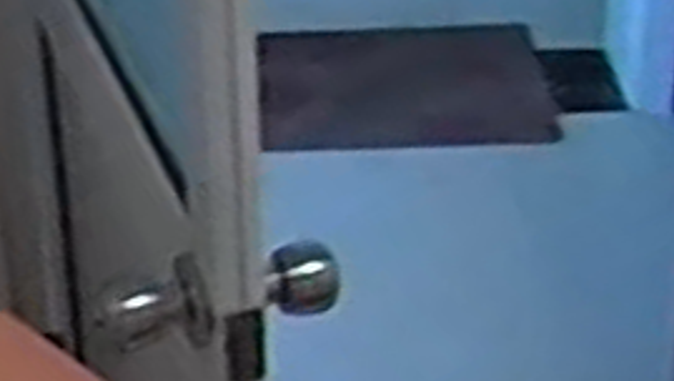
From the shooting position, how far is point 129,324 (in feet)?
3.717

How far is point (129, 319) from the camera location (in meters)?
1.132

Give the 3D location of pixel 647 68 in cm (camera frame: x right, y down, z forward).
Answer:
(48.9, -19.2, 286.9)

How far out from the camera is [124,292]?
1141 mm

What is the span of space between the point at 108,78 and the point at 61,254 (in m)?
0.472

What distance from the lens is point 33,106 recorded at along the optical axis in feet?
5.492

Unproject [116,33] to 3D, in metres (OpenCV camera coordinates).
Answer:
(-0.161, -0.115, 1.292)

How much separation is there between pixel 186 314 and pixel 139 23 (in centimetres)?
22.8

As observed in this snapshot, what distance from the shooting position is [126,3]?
1.247 metres

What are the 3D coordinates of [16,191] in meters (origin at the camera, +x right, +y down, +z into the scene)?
(-0.316, 0.001, 1.731)

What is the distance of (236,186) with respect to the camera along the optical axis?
101.8cm

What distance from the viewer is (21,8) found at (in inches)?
63.69

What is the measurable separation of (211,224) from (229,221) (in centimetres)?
1.4

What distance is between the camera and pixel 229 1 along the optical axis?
0.989m

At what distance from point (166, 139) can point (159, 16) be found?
8.3 centimetres

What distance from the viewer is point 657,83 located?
113.23 inches
